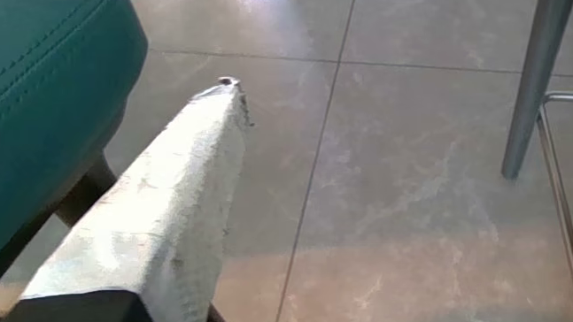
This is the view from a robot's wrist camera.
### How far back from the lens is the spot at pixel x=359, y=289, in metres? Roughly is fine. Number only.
0.82

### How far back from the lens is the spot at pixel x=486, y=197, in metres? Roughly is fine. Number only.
0.88

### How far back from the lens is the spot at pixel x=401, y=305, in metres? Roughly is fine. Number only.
0.79

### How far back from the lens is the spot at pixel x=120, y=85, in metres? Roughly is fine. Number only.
0.30

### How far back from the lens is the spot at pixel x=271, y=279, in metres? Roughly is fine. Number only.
0.85

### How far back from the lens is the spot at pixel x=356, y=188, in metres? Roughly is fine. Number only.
0.93

